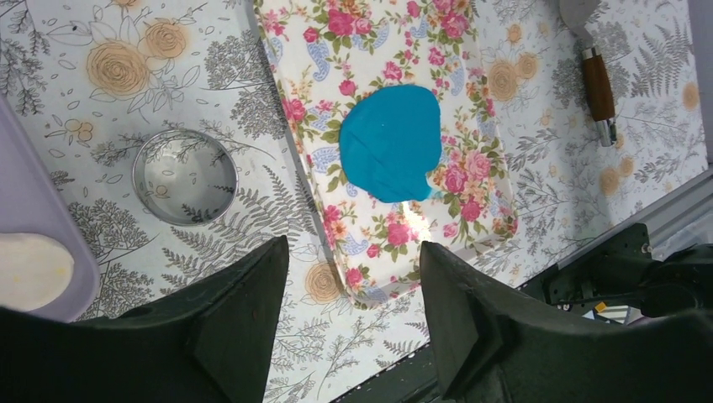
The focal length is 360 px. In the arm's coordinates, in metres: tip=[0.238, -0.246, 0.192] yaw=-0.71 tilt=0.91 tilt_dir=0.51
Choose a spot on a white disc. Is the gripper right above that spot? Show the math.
White disc: pixel (29, 269)
Going straight down, the gripper lands at: (273, 219)
Offset right in the picture ≈ -0.169 m
Offset up in the picture ≈ -0.029 m
Picture right, in the arm's axes = (cos(yaw), sin(yaw)) = (cos(-0.71), sin(-0.71)) = (0.758, -0.652)
Picture up, in the arm's axes = (-sin(yaw), cos(yaw)) = (0.652, 0.758)
Move = offset right × picture right + offset up × picture up = -0.169 × (0.758, -0.652) + (-0.029) × (0.652, 0.758) = (-0.147, 0.088) m
Target = tip + move = (0.238, -0.246) + (-0.147, 0.088) = (0.091, -0.158) m
Distance to move = √((-0.147)² + 0.088²) = 0.171 m
Lined up (within 0.02 m)? 0.171 ≥ 0.02, so no
